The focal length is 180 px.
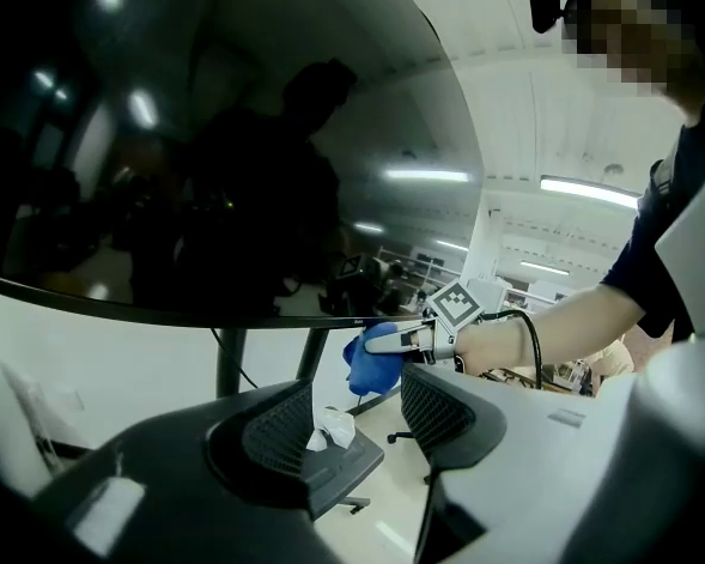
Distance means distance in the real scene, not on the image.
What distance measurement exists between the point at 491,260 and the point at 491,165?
1582 mm

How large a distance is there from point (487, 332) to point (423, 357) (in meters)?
0.11

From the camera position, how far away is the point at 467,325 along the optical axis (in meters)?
0.23

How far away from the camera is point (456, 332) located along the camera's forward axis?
224 mm

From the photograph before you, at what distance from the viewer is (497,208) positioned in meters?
2.55

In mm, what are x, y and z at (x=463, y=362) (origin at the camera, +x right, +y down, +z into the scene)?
(161, 117, 224)

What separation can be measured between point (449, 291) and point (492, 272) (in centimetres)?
331.3

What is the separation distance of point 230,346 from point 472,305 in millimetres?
393

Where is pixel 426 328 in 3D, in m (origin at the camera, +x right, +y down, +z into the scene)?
(0.112, 0.071, 0.256)

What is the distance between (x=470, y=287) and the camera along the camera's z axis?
93.89 inches

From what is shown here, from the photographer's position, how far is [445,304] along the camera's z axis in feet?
0.81

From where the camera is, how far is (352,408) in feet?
4.09

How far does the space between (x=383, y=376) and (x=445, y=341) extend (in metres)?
0.11

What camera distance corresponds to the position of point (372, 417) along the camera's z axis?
1.27 m

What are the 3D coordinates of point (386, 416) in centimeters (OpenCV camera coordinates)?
(28.1, 114.7, 132.0)

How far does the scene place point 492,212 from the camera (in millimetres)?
2678

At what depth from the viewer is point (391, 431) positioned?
1.17 meters
